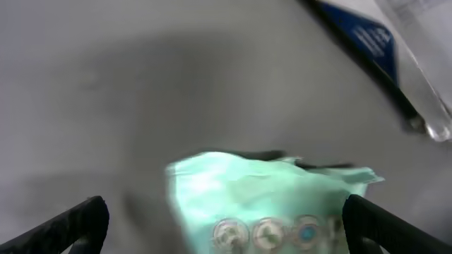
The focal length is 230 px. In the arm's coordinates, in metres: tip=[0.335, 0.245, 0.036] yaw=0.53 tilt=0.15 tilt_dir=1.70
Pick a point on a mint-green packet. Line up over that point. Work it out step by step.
Mint-green packet: pixel (263, 190)
Spot straight below the gripper: (224, 203)
Error right in the image: about 0.017 m
Error up in the image: about 0.005 m
Image right, in the arm's axes = (cos(yaw), sin(yaw)) = (cos(0.53), sin(0.53)) = (0.863, 0.506)
Image up, in the arm's axes = (-sin(yaw), cos(yaw)) = (-0.506, 0.863)
Move = error right * image right + error up * image up = 0.017 * (0.863, 0.506) + 0.005 * (-0.506, 0.863) = (0.012, 0.013) m
Target = tip + move = (0.335, 0.245) + (0.012, 0.013) = (0.347, 0.258) m
Distance to move = sqrt(0.012^2 + 0.013^2) = 0.018 m
Lined up to begin with (within 0.02 m)? 0.018 < 0.02, so yes
